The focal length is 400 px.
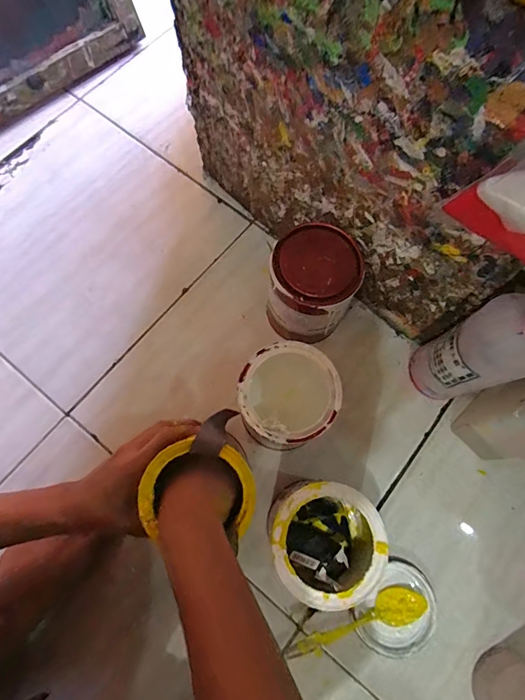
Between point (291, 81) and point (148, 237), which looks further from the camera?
point (148, 237)

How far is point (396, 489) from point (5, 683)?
0.487 metres

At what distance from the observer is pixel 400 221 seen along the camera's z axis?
1.337 ft

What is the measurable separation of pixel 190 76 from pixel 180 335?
12.89 inches

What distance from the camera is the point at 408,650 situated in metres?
0.465

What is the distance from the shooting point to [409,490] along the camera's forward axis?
1.724 feet

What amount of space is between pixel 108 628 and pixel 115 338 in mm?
363

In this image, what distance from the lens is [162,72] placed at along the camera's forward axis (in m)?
0.714

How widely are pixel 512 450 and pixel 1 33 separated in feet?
3.183

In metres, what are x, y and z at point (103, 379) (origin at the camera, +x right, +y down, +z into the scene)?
(-0.224, 0.042, 0.559)

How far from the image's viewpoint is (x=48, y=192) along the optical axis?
2.121 ft

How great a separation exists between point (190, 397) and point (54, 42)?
65.9 cm

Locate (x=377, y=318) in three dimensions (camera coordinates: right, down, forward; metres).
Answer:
(0.173, -0.047, 0.593)

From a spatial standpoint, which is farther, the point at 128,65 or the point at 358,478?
the point at 128,65

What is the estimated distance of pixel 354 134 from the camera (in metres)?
0.358

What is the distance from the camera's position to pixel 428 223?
382 mm

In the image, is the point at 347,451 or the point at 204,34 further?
the point at 347,451

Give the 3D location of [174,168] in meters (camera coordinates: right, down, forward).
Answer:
(-0.150, -0.308, 0.670)

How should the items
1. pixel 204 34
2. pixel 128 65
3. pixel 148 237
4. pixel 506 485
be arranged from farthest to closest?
pixel 128 65 → pixel 148 237 → pixel 506 485 → pixel 204 34

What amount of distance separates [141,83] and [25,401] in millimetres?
586

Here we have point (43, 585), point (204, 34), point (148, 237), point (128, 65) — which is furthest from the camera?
point (128, 65)

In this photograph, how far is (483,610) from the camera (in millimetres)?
478

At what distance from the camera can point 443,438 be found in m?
0.540
